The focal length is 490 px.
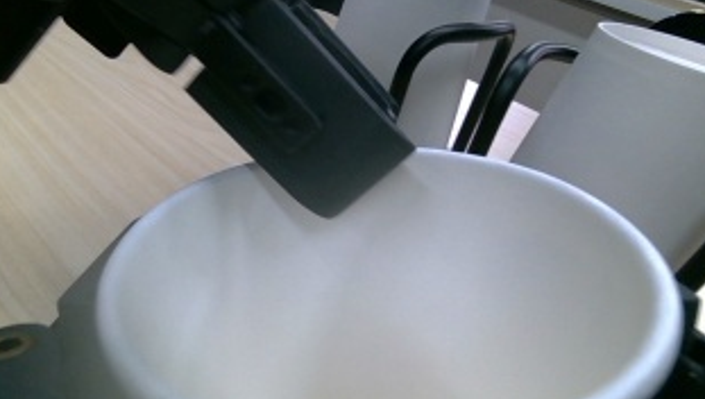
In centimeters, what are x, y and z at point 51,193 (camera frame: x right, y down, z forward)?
(-15.2, -0.3, 23.5)

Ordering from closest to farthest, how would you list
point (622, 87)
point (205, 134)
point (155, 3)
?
point (155, 3)
point (622, 87)
point (205, 134)

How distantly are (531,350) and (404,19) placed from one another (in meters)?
0.142

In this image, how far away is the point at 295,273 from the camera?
0.306 ft

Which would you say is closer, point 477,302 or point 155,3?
point 155,3

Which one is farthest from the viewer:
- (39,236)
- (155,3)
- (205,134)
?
(205,134)

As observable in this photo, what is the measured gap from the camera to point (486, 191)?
90mm

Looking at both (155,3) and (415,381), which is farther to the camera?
(415,381)

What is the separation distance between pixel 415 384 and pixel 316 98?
5.7cm

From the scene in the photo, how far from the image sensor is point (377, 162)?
0.076 m

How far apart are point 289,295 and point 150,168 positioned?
21.2cm

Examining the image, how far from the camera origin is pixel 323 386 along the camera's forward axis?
96 millimetres

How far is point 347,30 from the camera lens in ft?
0.687

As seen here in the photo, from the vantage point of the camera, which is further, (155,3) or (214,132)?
(214,132)

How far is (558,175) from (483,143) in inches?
0.97

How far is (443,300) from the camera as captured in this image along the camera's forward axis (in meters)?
0.094

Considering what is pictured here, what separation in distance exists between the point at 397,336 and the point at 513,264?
26mm

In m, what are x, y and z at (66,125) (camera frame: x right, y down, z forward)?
(-0.175, -0.045, 0.287)

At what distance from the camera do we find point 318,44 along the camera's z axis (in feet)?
0.286

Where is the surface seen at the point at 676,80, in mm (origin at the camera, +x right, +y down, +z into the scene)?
(80, -30, 130)

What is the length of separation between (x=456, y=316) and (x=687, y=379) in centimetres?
3.6

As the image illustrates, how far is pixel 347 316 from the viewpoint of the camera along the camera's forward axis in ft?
0.314

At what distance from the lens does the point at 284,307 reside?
93 millimetres
